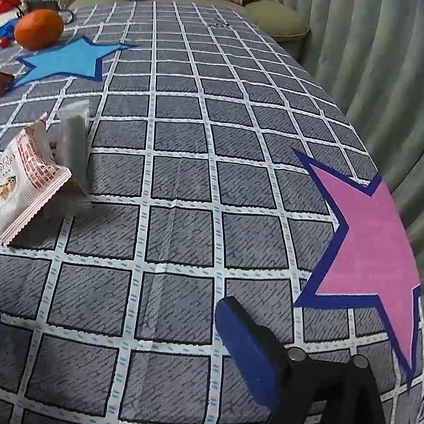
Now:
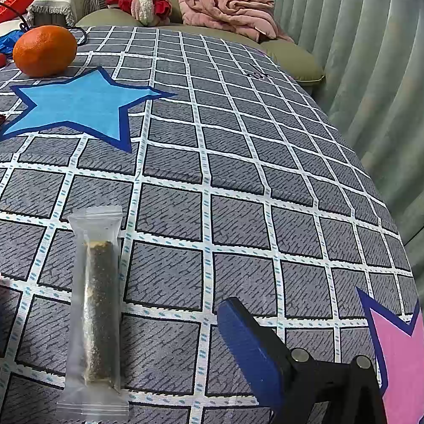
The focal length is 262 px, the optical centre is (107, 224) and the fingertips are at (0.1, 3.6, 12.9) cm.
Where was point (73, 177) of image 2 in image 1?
[63, 99]
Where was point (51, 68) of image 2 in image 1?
[45, 41]
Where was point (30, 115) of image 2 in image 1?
[32, 73]
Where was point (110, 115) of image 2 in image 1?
[89, 64]
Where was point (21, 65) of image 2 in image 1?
[22, 42]
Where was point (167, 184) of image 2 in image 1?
[125, 93]
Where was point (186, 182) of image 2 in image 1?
[138, 91]
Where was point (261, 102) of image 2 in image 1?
[216, 42]
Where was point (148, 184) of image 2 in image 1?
[112, 95]
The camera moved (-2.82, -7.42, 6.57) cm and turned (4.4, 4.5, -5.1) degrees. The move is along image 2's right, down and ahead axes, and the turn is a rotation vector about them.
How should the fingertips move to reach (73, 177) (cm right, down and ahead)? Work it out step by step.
In image 1: (63, 99)
Lens distortion: too large to triangulate
Estimated depth ~ 16.0 cm
Right of the camera = (x - centre x) * depth / focal length = (73 - 107) * 16.0 / 262 = -2.1 cm
Down from the camera = (y - centre y) * depth / focal length = (177 - 224) * 16.0 / 262 = -2.9 cm
Offset = (right, down, depth) - fingertips = (-2.1, -2.9, 16.0) - (0.1, 3.6, 12.9) = (-2.2, -6.5, 3.1) cm
If I closed now, would that point be between the fingertips? no
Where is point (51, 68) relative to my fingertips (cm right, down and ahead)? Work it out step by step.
In image 1: (45, 41)
Lens distortion: too large to triangulate
Estimated depth ~ 25.0 cm
Right of the camera ~ -6.3 cm
Down from the camera ~ -17.3 cm
Offset = (right, down, depth) - fingertips = (-6.3, -17.3, 25.0) - (0.1, 3.6, 12.9) = (-6.4, -20.9, 12.1) cm
If I closed now, would that point be between the fingertips? no
